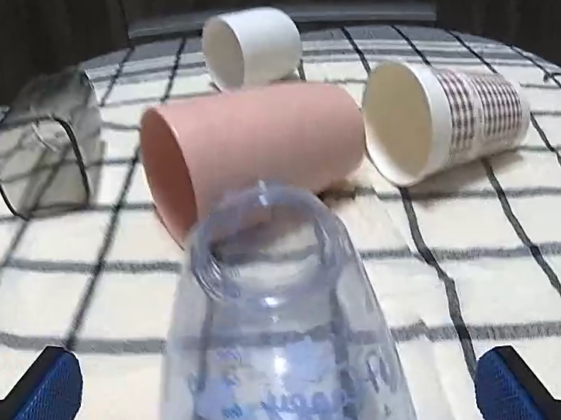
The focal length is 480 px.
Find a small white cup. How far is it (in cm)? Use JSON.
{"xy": [252, 57], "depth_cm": 34.6}
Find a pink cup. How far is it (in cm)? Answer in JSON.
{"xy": [252, 153], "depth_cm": 21.0}
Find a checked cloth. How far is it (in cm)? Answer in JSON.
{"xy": [555, 277], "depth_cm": 20.1}
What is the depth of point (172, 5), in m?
0.798
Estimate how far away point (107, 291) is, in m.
0.217
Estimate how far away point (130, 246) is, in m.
0.242
